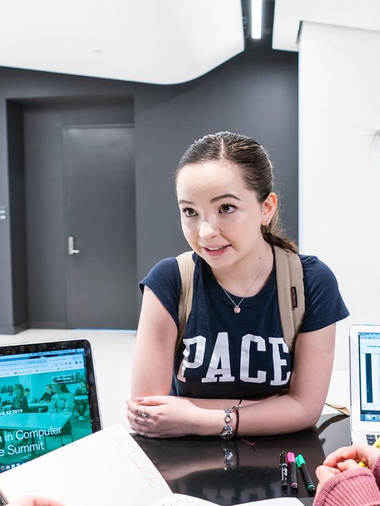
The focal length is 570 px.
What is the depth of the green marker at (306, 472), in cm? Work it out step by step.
Edge pixels: (298, 454), (314, 495)
Real span across the line of sight ≈ 9.0 cm
Apparent span = √((314 − 298)² + (495 − 454)²) = 44 px
Distance from the camera = focal length × real span ÷ apparent span = 570 × 9.0 ÷ 44 = 116.6 cm
